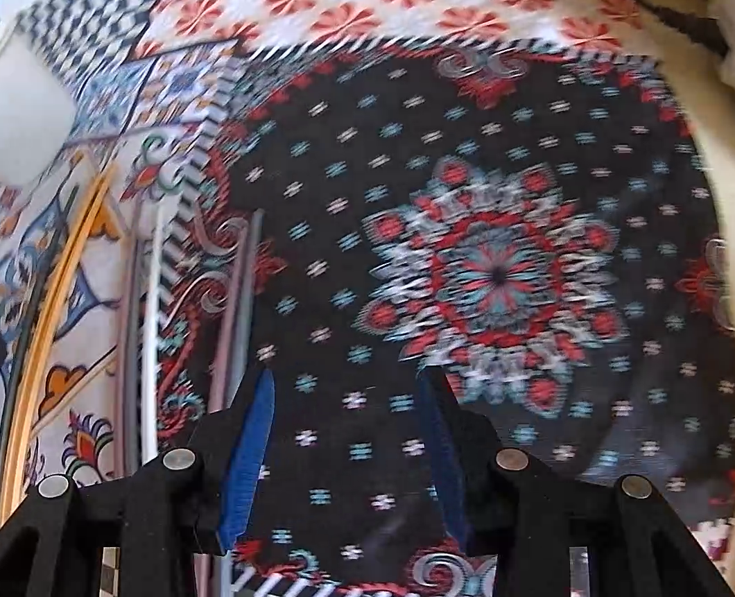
Measured from the camera, the surface at (220, 148) is 195 mm away.
Measured from the camera, the surface at (197, 491) is 70 mm away.
Measured from the camera, the surface at (575, 433) is 137 mm away.
